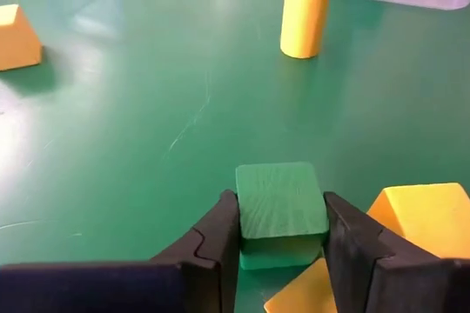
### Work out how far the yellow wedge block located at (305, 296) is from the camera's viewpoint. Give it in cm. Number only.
10.0

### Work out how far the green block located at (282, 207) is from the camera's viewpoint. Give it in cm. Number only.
8.9

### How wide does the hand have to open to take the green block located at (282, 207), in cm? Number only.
2.8

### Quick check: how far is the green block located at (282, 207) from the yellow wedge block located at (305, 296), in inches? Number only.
1.5

